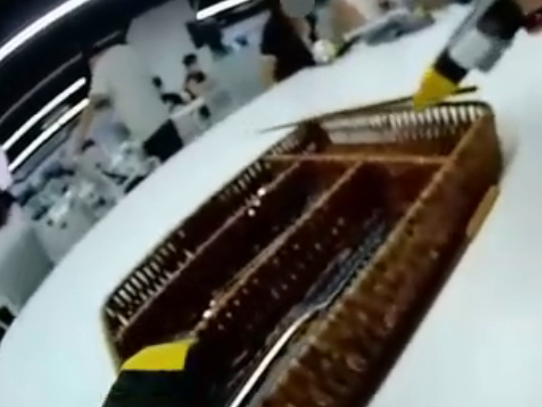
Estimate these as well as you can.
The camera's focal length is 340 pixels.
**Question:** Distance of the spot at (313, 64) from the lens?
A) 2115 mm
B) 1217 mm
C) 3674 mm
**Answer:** B

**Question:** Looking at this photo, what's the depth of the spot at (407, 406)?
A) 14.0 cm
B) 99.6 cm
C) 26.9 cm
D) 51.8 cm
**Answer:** A

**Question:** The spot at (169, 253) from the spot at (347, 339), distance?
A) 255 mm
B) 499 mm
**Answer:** A

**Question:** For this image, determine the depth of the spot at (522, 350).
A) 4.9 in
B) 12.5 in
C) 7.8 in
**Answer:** A

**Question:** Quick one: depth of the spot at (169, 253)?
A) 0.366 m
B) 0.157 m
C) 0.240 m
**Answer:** A

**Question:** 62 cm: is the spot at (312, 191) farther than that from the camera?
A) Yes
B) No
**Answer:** B

